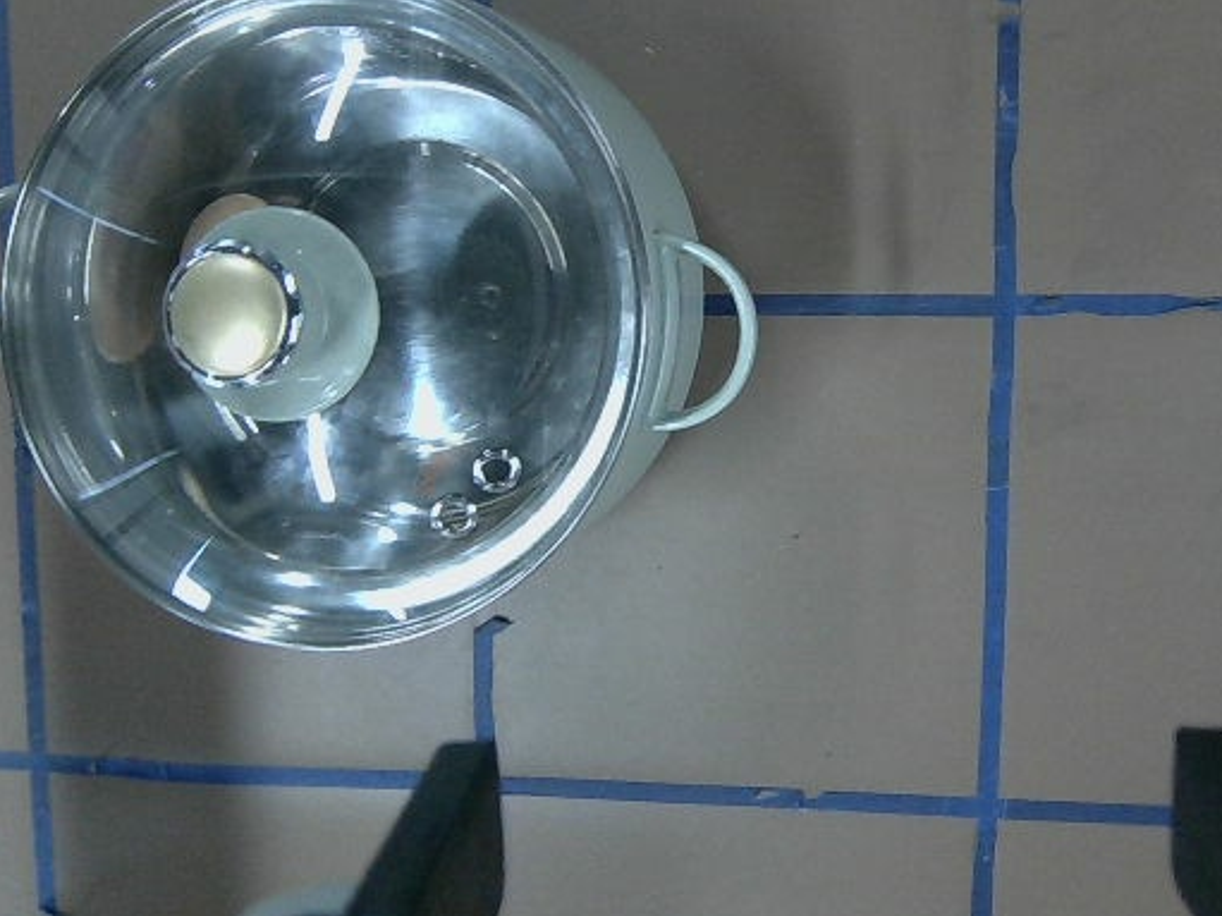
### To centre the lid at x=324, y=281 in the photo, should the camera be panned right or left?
left

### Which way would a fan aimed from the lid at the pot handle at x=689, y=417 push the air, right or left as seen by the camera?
right

